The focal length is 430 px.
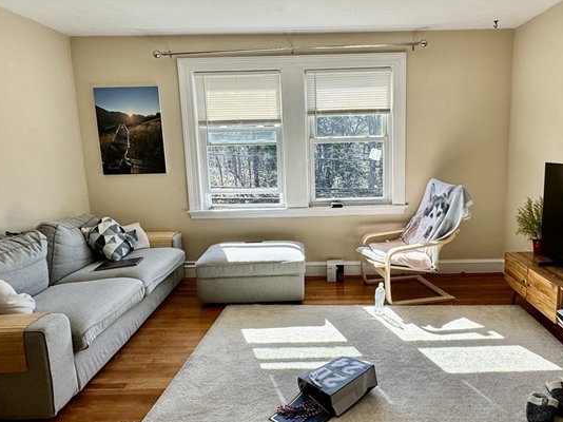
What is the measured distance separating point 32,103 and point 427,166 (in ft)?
11.7

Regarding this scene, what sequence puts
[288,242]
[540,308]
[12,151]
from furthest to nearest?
1. [288,242]
2. [12,151]
3. [540,308]

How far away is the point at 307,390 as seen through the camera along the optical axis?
7.35 feet

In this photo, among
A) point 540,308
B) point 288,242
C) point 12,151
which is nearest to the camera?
point 540,308

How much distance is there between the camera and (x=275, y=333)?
3173mm

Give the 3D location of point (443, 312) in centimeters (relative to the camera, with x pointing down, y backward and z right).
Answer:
(83, -336, 133)

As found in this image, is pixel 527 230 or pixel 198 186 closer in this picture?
pixel 527 230

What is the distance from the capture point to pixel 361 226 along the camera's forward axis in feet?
14.6

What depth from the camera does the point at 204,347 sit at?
3022 mm

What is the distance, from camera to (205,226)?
4599 mm

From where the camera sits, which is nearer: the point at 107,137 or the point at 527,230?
the point at 527,230

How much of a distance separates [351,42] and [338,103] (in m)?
0.57

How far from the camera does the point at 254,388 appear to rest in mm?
2452

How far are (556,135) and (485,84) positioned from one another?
3.39ft

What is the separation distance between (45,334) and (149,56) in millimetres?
3003

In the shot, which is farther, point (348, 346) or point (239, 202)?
point (239, 202)

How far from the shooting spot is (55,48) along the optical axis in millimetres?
4175

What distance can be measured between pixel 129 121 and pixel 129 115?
0.06m

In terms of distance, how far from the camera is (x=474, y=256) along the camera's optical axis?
436 cm

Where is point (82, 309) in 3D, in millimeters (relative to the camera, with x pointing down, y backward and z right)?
(584, -2653, -1138)

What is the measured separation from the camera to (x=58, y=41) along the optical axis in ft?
13.9

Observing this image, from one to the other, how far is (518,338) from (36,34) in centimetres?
448

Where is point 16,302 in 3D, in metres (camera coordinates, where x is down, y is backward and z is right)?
(0.51, -2.53, -1.43)
